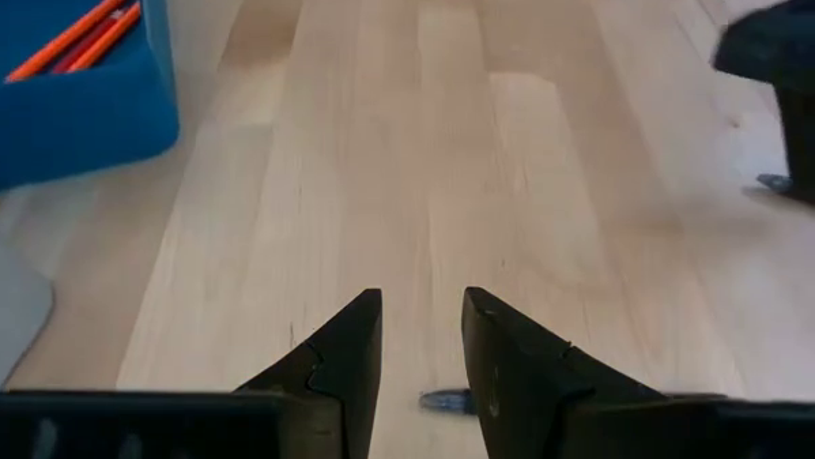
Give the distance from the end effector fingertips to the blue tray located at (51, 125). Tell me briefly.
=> roughly 22 centimetres
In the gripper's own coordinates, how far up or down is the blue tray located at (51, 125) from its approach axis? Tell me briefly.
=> Go 3 centimetres up.
